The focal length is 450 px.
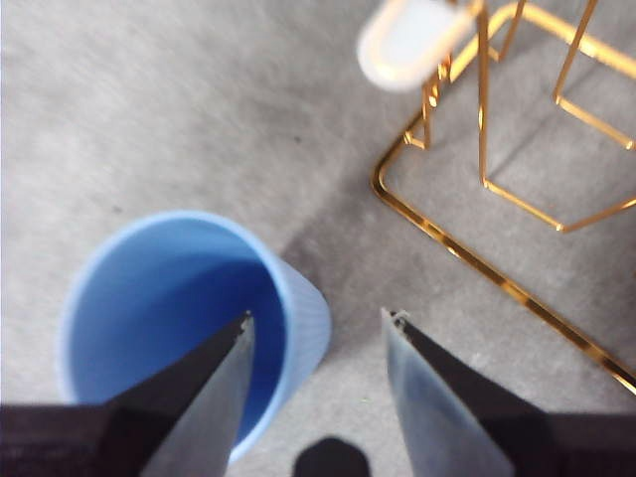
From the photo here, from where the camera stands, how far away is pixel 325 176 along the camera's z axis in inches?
10.03

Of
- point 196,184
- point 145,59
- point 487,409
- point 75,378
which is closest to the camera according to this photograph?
point 487,409

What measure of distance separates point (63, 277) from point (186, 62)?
157 mm

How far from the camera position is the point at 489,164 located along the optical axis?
9.28 inches

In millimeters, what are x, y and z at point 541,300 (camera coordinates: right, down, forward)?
(105, 31, 219)

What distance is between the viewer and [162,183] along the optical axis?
0.908ft

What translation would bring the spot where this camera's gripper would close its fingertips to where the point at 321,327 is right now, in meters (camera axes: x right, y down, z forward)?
(-0.002, 0.015, 0.067)

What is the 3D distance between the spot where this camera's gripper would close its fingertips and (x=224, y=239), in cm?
6.2

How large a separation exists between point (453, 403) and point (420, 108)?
0.643ft

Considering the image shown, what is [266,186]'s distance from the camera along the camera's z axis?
0.261m

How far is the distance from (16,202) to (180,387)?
0.929 ft

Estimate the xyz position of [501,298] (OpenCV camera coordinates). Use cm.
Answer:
(8.7, 3.1, 22.3)

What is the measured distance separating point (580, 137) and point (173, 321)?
21.6 cm

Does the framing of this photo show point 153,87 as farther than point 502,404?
Yes

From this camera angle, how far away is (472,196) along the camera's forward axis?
23.5 cm

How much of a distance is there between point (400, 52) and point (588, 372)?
0.184 meters

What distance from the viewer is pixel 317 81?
0.873ft

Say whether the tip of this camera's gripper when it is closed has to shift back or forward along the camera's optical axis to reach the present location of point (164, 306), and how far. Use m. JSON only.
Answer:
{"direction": "forward", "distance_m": 0.055}

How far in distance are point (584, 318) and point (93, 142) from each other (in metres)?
0.302

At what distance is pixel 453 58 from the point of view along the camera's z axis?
24.9 cm

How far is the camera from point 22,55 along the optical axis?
1.053 ft

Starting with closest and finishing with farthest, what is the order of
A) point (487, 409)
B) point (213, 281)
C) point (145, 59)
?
point (487, 409), point (213, 281), point (145, 59)

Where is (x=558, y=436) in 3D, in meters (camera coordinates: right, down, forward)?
(0.029, 0.025, 0.056)

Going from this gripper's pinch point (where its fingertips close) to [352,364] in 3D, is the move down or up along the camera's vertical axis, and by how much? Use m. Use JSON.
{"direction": "down", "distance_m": 0.041}

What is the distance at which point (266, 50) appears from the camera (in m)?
0.277

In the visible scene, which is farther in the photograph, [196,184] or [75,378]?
[196,184]

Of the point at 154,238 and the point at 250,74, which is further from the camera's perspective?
the point at 250,74
